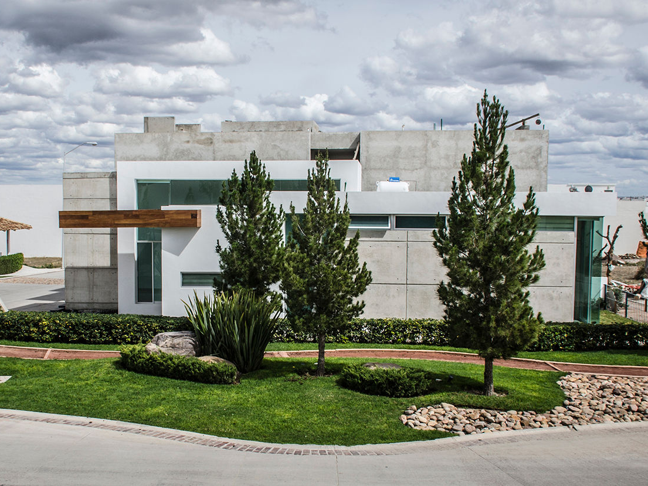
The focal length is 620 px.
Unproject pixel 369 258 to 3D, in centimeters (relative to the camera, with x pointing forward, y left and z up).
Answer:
(2143, -150, -52)

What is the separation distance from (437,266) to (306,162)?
604cm

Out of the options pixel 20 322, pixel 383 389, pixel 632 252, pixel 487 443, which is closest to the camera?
pixel 487 443

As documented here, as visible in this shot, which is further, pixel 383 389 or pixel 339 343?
pixel 339 343

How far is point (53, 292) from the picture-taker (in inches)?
1303

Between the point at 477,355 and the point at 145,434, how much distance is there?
1111cm

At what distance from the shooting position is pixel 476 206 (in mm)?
13081

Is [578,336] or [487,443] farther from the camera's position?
[578,336]

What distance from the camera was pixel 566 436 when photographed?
1129 centimetres

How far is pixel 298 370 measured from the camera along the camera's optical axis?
50.3 feet

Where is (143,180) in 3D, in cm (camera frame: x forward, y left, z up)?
(2302, 694, 240)

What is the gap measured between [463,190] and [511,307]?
2.52 m

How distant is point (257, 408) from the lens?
11938 mm

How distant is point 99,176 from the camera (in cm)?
2454

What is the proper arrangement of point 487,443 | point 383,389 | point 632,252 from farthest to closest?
1. point 632,252
2. point 383,389
3. point 487,443

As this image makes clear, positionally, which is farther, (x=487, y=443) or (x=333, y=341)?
(x=333, y=341)

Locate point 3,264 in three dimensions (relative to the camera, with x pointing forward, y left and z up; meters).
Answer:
(42.59, 23.41, -1.59)

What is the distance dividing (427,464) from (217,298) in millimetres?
7564

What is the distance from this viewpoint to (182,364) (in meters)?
13.8

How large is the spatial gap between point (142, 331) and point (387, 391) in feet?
28.7

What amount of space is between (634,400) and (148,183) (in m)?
17.1

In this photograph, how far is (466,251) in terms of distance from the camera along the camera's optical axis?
13.2 metres

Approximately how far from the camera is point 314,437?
10582 millimetres
